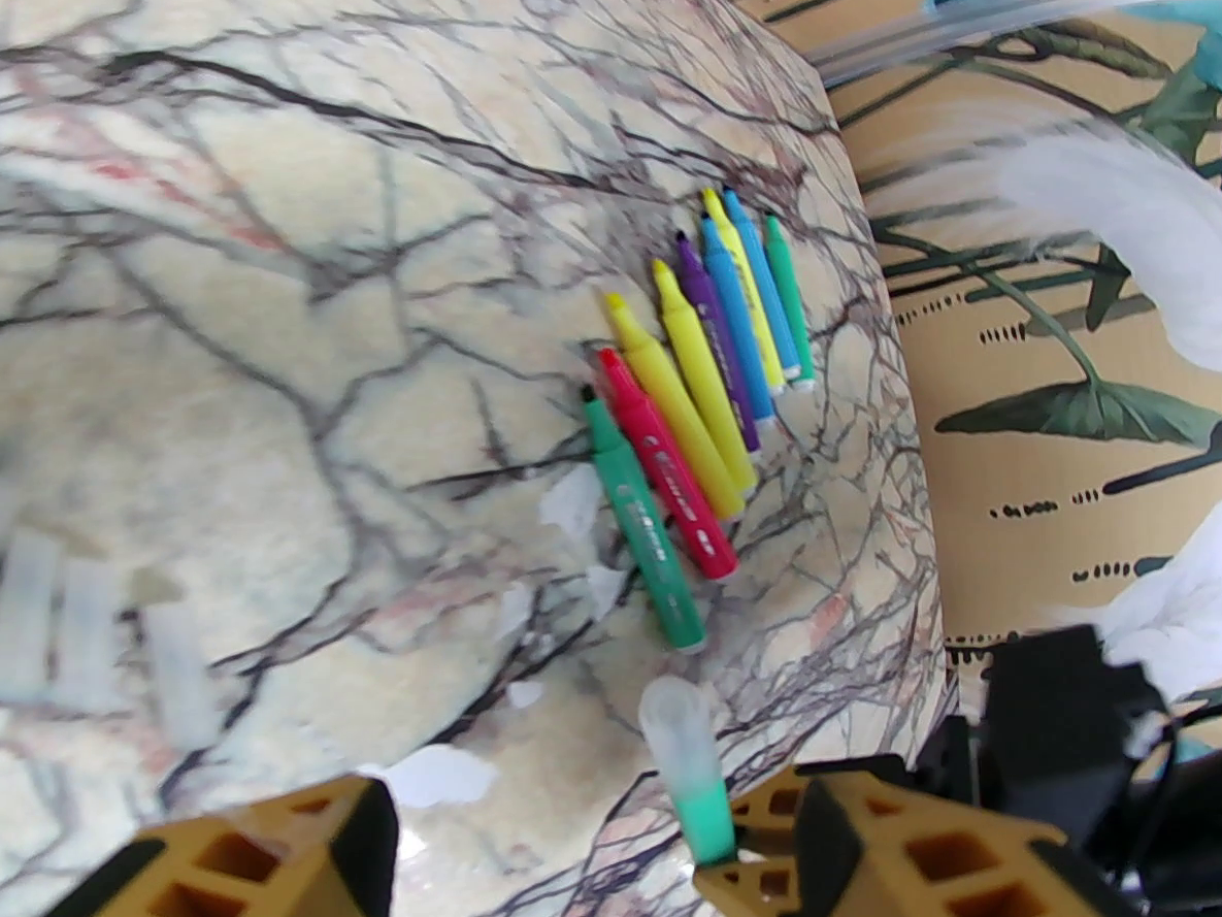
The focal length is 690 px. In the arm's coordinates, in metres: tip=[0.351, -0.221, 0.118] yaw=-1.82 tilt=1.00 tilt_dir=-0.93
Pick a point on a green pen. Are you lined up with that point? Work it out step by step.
Green pen: at (616, 462)
Where the gripper would land if it went straight down: (280, 708)
Gap right in the picture ≈ 0.124 m
Gap up in the picture ≈ 0.088 m
Picture right, in the arm's axes = (cos(yaw), sin(yaw)) = (cos(-1.82), sin(-1.82)) = (-0.247, -0.969)
Picture up, in the arm's axes = (-sin(yaw), cos(yaw)) = (0.969, -0.247)
Move = gap right · picture right + gap up · picture up = 0.124 · (-0.247, -0.969) + 0.088 · (0.969, -0.247) = (0.055, -0.142) m
New position = tip + move = (0.351, -0.221) + (0.055, -0.142) = (0.406, -0.363) m
Distance to move = √(0.055² + (-0.142)²) = 0.152 m
Lined up (within 0.02 m)? 0.152 ≥ 0.02, so no
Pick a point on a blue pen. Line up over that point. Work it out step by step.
Blue pen: at (754, 247)
Where the gripper would land if it went straight down: (280, 708)
Gap right in the picture ≈ 0.242 m
Gap up in the picture ≈ 0.239 m
Picture right, in the arm's axes = (cos(yaw), sin(yaw)) = (cos(-1.82), sin(-1.82)) = (-0.247, -0.969)
Picture up, in the arm's axes = (-sin(yaw), cos(yaw)) = (0.969, -0.247)
Move = gap right · picture right + gap up · picture up = 0.242 · (-0.247, -0.969) + 0.239 · (0.969, -0.247) = (0.172, -0.294) m
New position = tip + move = (0.351, -0.221) + (0.172, -0.294) = (0.523, -0.515) m
Distance to move = √(0.172² + (-0.294)²) = 0.341 m
Lined up before the move (within 0.02 m)? 0.341 ≥ 0.02, so no
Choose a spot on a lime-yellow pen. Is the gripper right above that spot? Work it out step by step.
Lime-yellow pen: at (643, 353)
Where the gripper would land if it went straight down: (280, 708)
Gap right in the picture ≈ 0.141 m
Gap up in the picture ≈ 0.139 m
Picture right, in the arm's axes = (cos(yaw), sin(yaw)) = (cos(-1.82), sin(-1.82)) = (-0.247, -0.969)
Picture up, in the arm's axes = (-sin(yaw), cos(yaw)) = (0.969, -0.247)
Move = gap right · picture right + gap up · picture up = 0.141 · (-0.247, -0.969) + 0.139 · (0.969, -0.247) = (0.100, -0.171) m
New position = tip + move = (0.351, -0.221) + (0.100, -0.171) = (0.451, -0.392) m
Distance to move = √(0.100² + (-0.171)²) = 0.198 m
Lined up (within 0.02 m)? 0.198 ≥ 0.02, so no
